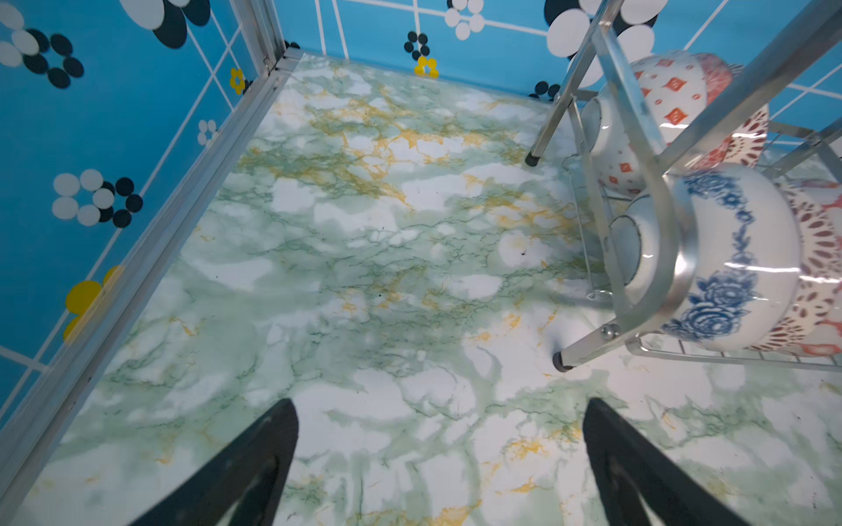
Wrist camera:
Tell me how much farther the gripper must advance to line up with the dish rack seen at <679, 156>. (Unit: centimetres)
9.7 cm
Operator question: is the bowl seen at <743, 287> to the gripper's left in this view? (Y/N)
N
Relative to my gripper, is the dish rack on the left or the right?
Right
How far does the TCP still need to travel forward to reach the level of the bowl seen at <743, 287>? (Unit: centimetres)
6.9 cm
